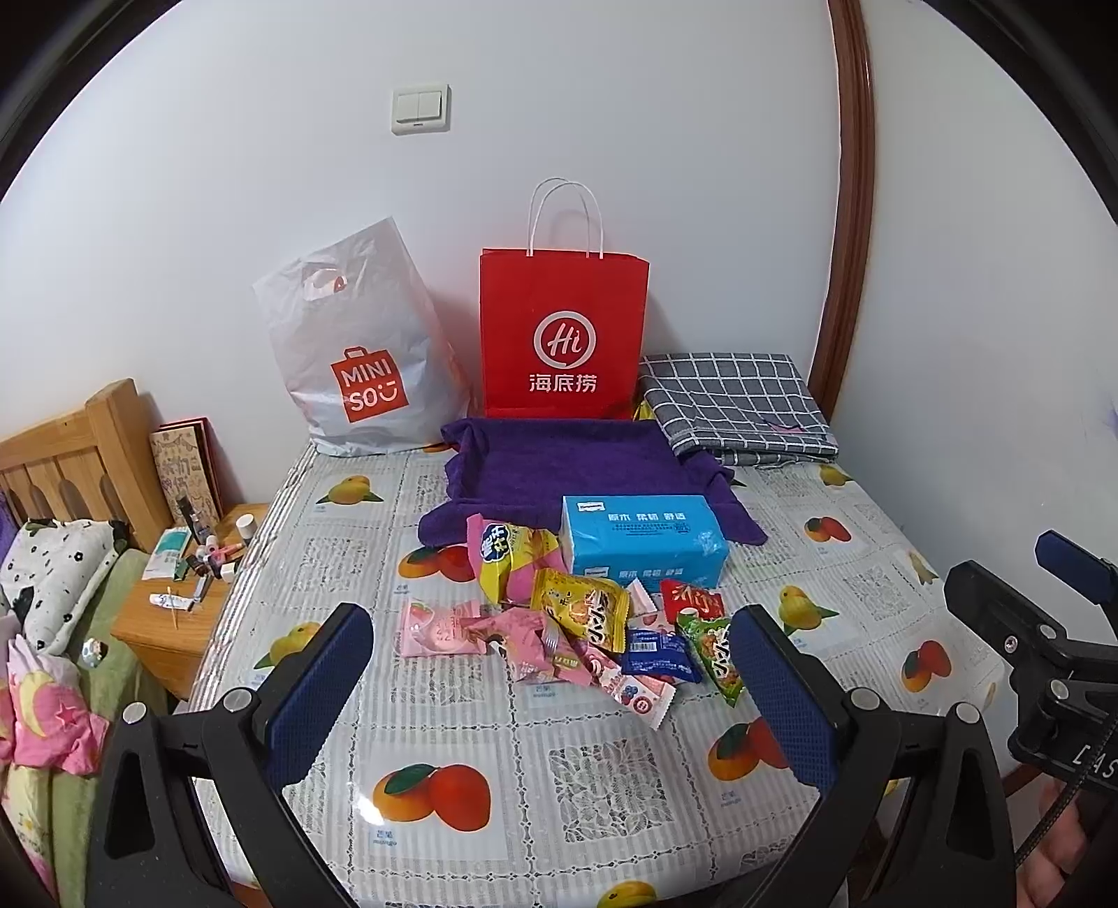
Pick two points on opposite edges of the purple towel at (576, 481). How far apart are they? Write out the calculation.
Actual span ≈ 34.6 cm
Edges: (448, 482), (728, 480)
Span in the image = √((728 - 448)² + (482 - 480)²) = 280 px
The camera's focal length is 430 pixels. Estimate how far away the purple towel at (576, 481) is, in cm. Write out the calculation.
Distance from the camera = focal length · actual span / span in the image = 430 · 34.6 / 280 = 53.1 cm
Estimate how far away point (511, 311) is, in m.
0.529
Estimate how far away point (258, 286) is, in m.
0.434
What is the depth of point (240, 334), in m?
0.579
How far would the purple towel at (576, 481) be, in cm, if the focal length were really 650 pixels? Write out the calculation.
Distance from the camera = focal length · actual span / span in the image = 650 · 34.6 / 280 = 80.3 cm
